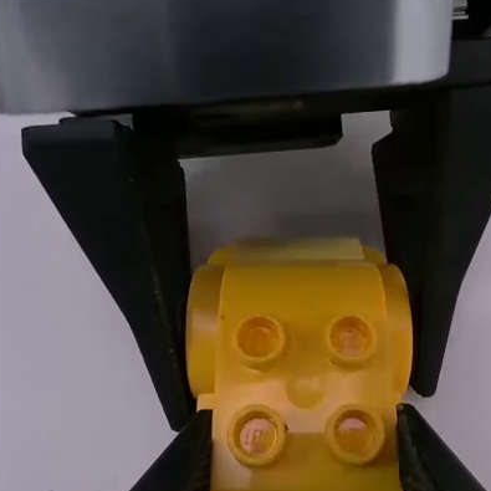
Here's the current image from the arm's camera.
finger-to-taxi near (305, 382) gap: 1.5 cm
